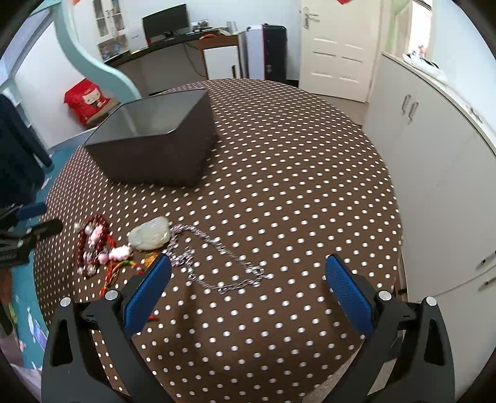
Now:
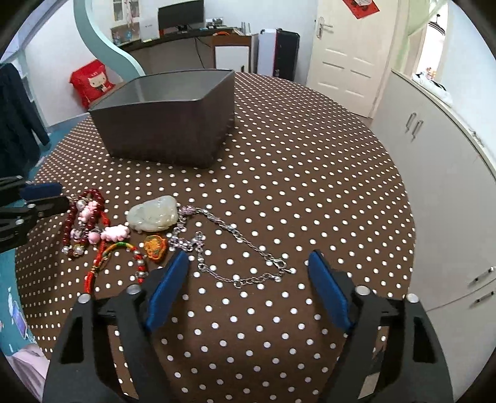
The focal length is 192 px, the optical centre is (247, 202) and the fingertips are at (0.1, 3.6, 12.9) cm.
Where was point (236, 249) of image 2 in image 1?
[220, 259]
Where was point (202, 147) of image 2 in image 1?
[185, 170]
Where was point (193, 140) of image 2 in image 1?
[177, 165]
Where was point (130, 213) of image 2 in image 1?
[131, 234]
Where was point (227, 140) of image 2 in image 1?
[211, 156]
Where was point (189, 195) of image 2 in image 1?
[179, 214]
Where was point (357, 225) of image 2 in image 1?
[336, 228]
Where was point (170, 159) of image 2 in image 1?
[161, 180]
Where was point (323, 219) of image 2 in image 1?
[302, 225]
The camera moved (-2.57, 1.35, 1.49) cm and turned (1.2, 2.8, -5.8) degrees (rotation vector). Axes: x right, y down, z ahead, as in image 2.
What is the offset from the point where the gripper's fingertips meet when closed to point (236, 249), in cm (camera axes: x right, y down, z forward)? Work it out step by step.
Match in image 1: (220, 259)
Lens distortion: small
Corrected for the turn = (220, 259) rotated by (-1.2, -2.8, 5.8) degrees = (204, 260)
Parallax in x = 204 - 236 = -32 px
Pixels from centre = 204 - 247 = -43 px
Depth = (focal length * move right - pixels from centre * move ahead) / parallax = (192 * (-2.57) - (-43) * 1.49) / (-32) = (-493.44 - (-64.07)) / (-32) = -429.37 / (-32) = 13.4 cm
Right of the camera = (x - centre x) * depth / focal length = (236 - 247) * 13.4 / 192 = -0.8 cm
Down from the camera = (y - centre y) * depth / focal length = (249 - 202) * 13.4 / 192 = 3.3 cm
Offset = (right, down, depth) - fingertips = (-0.8, 3.3, 13.4) - (0.1, 3.6, 12.9) = (-0.9, -0.3, 0.5) cm
Between the fingers? maybe
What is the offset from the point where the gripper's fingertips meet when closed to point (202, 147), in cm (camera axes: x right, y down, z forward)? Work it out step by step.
Match in image 1: (185, 170)
Lens distortion: small
Corrected for the turn = (185, 170) rotated by (-1.2, -2.8, 5.8) degrees = (178, 167)
Parallax in x = 178 - 202 = -24 px
Pixels from centre = 178 - 247 = -69 px
Depth = (focal length * move right - pixels from centre * move ahead) / parallax = (192 * (-2.57) - (-69) * 1.49) / (-24) = (-493.44 - (-102.81)) / (-24) = -390.63 / (-24) = 16.3 cm
Right of the camera: about -4.0 cm
Down from the camera: about -4.9 cm
Offset = (right, down, depth) - fingertips = (-4.0, -4.9, 16.3) - (0.1, 3.6, 12.9) = (-4.1, -8.5, 3.4) cm
Between the fingers? no
